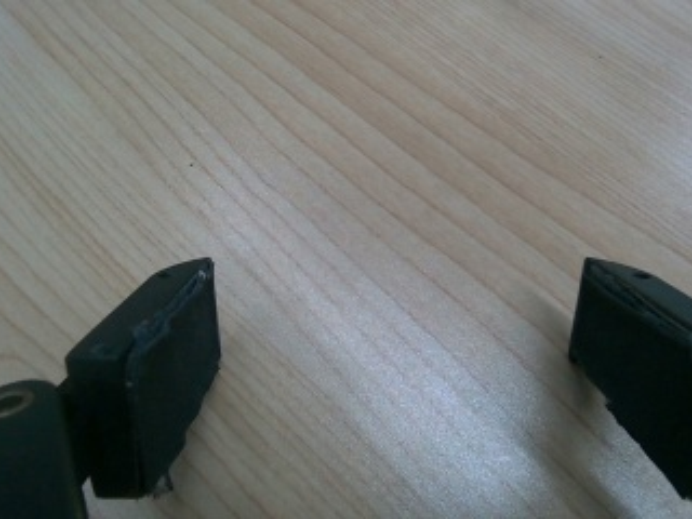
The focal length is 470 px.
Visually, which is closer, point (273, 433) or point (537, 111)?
point (273, 433)

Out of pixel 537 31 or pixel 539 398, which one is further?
pixel 537 31

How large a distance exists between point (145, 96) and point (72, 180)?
3.5 centimetres

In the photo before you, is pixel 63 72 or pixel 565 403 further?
pixel 63 72

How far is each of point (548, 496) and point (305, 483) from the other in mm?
47

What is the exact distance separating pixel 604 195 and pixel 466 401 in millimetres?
68

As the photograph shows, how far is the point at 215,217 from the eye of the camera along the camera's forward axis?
12.2 cm

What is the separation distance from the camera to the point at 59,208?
4.88 inches

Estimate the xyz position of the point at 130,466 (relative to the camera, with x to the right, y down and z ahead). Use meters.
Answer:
(-0.029, 0.028, 0.064)

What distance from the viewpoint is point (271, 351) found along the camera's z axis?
10.4 cm

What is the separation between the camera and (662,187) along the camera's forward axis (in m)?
0.12

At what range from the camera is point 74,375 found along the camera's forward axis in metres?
0.06

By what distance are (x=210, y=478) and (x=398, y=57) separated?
0.13m

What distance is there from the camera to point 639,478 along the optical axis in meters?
0.09

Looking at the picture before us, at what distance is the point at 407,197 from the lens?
0.12 m

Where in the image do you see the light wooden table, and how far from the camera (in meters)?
[383, 139], 0.133 meters

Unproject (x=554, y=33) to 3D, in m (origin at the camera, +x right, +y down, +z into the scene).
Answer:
(0.069, -0.075, 0.154)

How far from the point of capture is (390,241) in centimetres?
11.7
